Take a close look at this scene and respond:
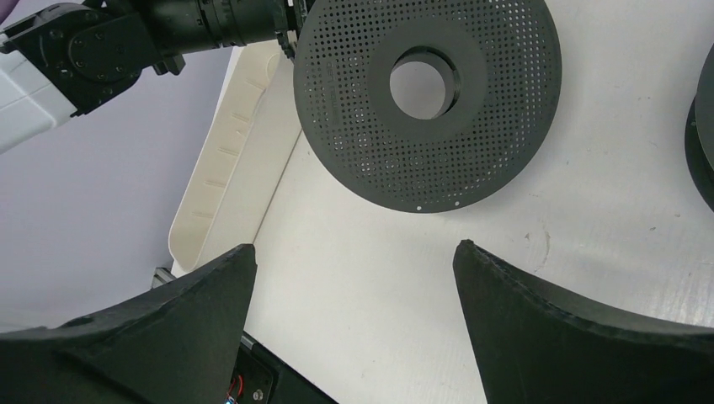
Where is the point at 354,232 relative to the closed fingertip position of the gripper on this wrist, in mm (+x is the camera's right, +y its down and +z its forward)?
(2, 20, 284)

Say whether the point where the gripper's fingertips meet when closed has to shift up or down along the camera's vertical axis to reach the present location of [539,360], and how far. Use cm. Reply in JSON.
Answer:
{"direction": "down", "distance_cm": 1.8}

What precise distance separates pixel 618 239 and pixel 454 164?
140 millimetres

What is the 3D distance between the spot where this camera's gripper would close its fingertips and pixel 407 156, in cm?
14.1

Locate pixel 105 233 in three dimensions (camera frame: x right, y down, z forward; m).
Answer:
(-0.453, 0.060, 0.659)

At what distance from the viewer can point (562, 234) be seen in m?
0.30

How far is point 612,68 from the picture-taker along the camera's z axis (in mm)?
296

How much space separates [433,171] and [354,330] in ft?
0.73

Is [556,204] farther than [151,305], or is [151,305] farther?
[556,204]

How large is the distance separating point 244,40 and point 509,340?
31.9 centimetres

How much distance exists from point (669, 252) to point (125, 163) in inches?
30.08

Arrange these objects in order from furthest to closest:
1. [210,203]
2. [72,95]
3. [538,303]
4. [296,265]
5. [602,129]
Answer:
1. [210,203]
2. [296,265]
3. [602,129]
4. [72,95]
5. [538,303]

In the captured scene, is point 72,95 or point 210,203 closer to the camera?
point 72,95

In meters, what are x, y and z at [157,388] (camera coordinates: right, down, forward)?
(-0.041, 0.040, 0.075)

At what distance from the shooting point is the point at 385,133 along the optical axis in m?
0.27

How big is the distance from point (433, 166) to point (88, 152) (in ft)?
2.02

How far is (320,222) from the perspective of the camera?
1.543 ft

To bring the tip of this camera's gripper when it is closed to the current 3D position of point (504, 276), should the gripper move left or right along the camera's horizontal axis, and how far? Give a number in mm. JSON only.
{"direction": "right", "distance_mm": 44}

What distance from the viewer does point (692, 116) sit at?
10.11 inches

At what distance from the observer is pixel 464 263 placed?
0.13m

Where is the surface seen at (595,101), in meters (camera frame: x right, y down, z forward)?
(0.204, -0.083, 0.299)

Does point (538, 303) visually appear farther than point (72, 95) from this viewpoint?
No

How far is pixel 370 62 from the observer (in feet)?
0.85

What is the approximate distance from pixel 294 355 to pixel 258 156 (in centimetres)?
26.5

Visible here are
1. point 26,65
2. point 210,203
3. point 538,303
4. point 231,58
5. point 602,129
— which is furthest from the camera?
point 231,58

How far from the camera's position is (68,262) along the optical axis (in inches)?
24.74

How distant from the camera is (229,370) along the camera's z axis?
0.12m
